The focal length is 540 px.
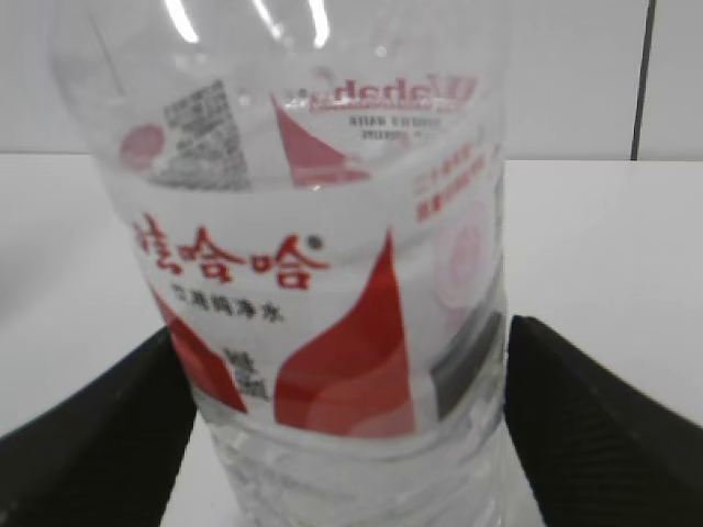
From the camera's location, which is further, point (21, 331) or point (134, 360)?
point (21, 331)

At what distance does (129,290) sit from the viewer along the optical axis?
0.329m

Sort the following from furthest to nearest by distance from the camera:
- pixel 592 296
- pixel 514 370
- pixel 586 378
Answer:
pixel 592 296
pixel 514 370
pixel 586 378

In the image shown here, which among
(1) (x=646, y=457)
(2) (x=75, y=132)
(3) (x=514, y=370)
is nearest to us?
(1) (x=646, y=457)

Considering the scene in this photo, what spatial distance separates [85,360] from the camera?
0.932 feet

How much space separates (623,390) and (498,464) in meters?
0.122

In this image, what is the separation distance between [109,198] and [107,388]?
0.391m

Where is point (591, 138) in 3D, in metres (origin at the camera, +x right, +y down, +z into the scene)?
(0.153, -0.067, 0.350)

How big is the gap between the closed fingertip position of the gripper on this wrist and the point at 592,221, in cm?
22.6

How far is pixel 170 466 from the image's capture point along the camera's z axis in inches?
4.15

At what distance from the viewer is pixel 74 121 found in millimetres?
513

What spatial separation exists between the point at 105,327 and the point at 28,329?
5.2 centimetres

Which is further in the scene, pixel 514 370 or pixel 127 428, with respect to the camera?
pixel 514 370

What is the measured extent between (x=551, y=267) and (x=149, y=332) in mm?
215

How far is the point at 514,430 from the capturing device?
0.114 metres

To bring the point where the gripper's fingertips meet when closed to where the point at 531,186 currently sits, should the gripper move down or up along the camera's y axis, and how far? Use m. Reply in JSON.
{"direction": "up", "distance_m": 0.062}

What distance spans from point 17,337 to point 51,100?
29.0cm

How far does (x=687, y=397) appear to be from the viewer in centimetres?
20.2

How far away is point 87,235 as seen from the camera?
39.7cm

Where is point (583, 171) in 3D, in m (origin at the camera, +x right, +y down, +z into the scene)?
(0.144, -0.045, 0.341)

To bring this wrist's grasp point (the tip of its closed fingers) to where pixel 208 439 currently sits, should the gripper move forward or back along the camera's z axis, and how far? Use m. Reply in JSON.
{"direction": "forward", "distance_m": 0.106}

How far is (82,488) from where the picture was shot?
2.86 inches

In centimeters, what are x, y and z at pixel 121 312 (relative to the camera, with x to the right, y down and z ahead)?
(-13.4, 4.0, 31.2)

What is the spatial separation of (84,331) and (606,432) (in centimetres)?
29.5

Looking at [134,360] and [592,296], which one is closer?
[134,360]

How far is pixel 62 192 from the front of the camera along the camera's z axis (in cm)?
47.0

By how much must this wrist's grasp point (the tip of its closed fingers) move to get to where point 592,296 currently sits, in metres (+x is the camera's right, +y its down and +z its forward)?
(0.112, 0.000, 0.132)
